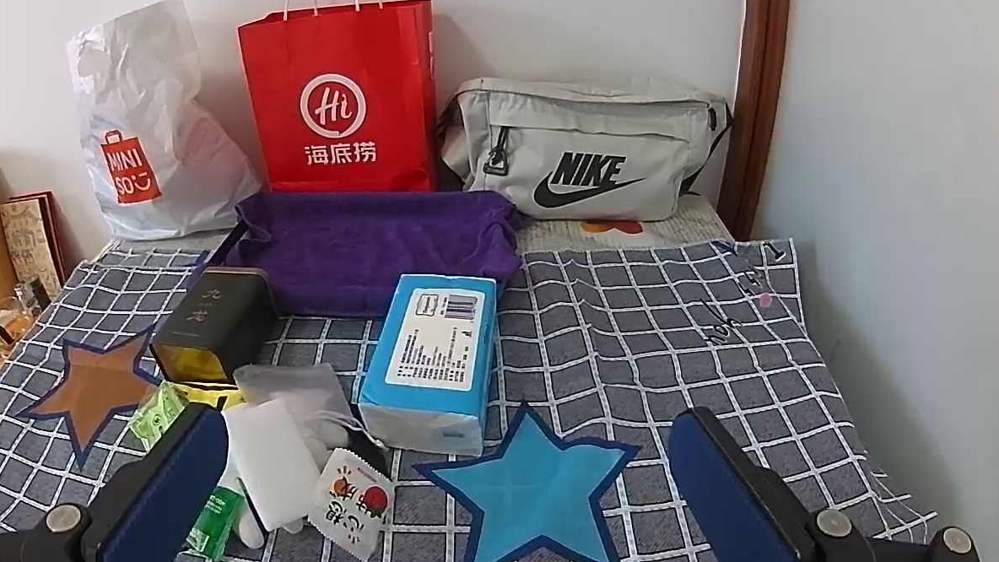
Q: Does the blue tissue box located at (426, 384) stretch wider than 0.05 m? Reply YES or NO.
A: YES.
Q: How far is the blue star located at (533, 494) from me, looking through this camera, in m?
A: 0.345 m.
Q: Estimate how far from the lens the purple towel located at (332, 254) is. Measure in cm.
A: 61.8 cm.
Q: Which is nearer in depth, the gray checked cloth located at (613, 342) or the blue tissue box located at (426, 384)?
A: The blue tissue box.
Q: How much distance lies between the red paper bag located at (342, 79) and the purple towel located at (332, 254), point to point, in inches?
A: 8.5 in.
